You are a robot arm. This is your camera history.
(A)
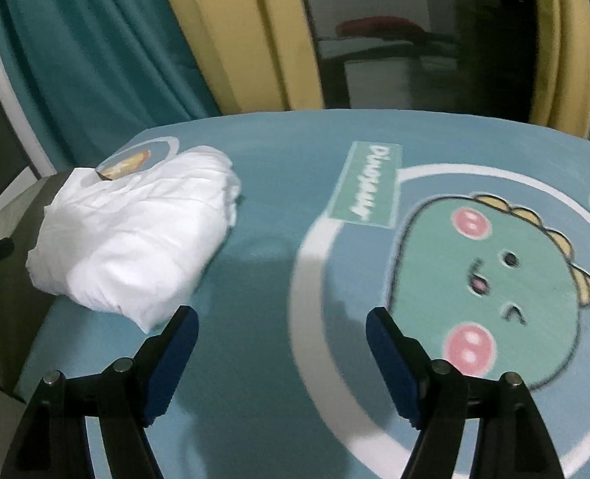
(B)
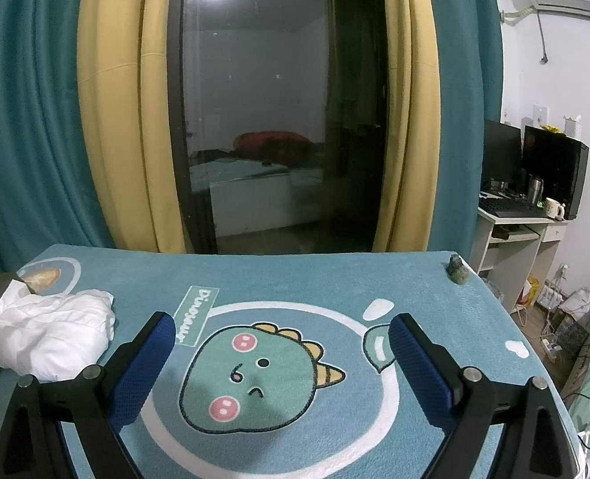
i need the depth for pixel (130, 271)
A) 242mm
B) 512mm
B
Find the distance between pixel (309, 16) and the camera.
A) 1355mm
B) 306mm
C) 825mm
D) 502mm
C
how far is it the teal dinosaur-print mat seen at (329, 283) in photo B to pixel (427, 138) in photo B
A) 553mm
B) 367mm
A
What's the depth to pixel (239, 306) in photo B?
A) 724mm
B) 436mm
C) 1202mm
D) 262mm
B
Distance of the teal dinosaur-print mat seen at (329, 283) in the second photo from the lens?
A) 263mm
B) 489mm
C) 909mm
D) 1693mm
B
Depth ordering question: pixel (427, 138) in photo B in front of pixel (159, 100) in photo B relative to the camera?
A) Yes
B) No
B
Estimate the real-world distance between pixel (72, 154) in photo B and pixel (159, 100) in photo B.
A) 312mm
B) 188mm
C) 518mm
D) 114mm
A
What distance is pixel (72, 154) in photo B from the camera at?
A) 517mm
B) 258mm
A
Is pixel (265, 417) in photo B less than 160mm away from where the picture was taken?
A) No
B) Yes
A
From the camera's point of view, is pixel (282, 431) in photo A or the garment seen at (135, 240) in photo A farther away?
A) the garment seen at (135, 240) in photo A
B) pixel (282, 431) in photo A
A
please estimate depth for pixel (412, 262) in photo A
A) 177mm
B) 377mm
A
